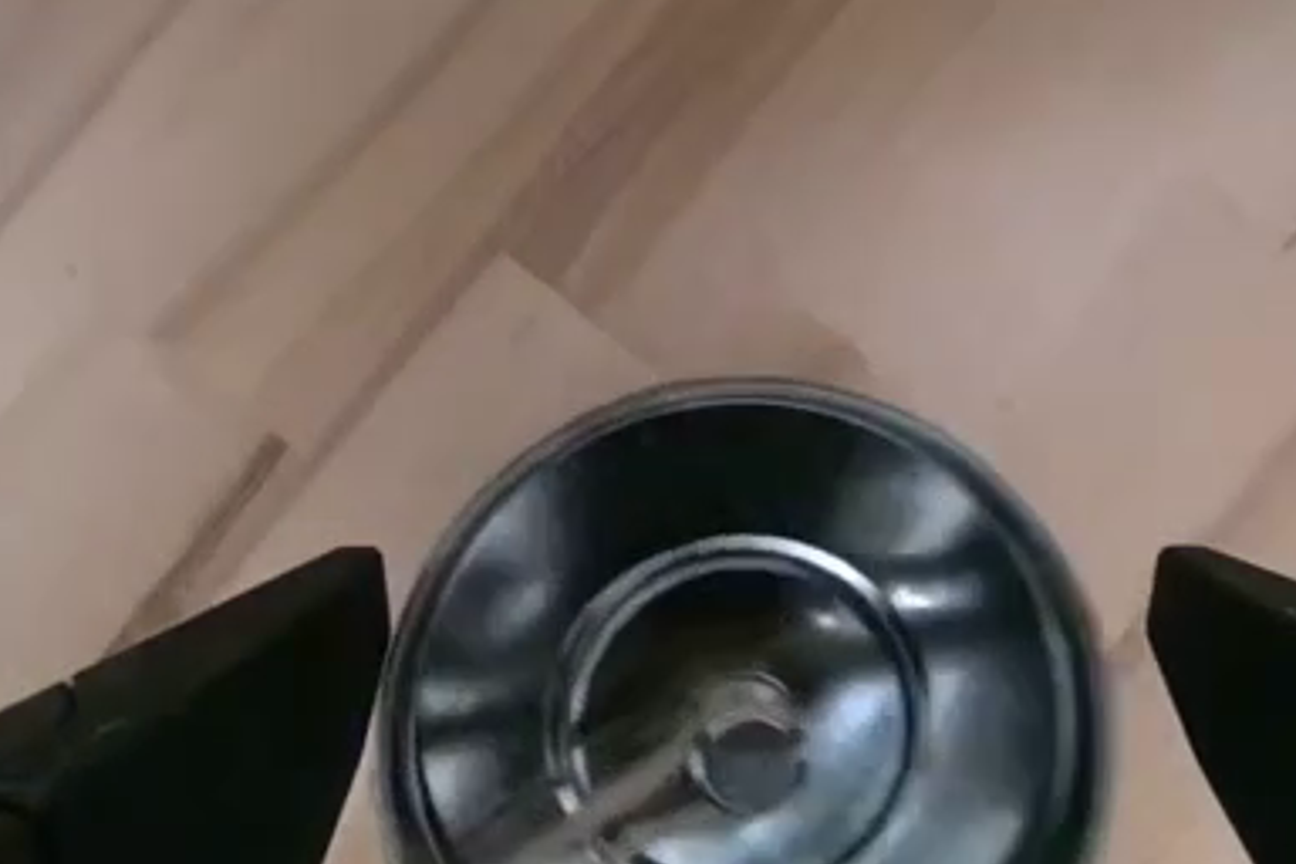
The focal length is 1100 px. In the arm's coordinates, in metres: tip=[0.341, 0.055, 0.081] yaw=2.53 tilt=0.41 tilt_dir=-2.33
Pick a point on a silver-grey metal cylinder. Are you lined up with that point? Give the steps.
Silver-grey metal cylinder: at (740, 693)
Where the gripper would land: (776, 602)
Gap right in the picture ≈ -0.004 m
Gap up in the picture ≈ -0.009 m
Picture right, in the arm's axes = (cos(yaw), sin(yaw)) = (cos(2.53), sin(2.53)) = (-0.819, 0.574)
Picture up, in the arm's axes = (-sin(yaw), cos(yaw)) = (-0.574, -0.819)
Move = gap right · picture right + gap up · picture up = -0.004 · (-0.819, 0.574) + (-0.009) · (-0.574, -0.819) = (0.008, 0.005) m
New position = tip + move = (0.341, 0.055) + (0.008, 0.005) = (0.349, 0.060) m
Distance to move = √(0.008² + 0.005²) = 0.009 m
Lined up (within 0.02 m)? 0.009 < 0.02, so yes
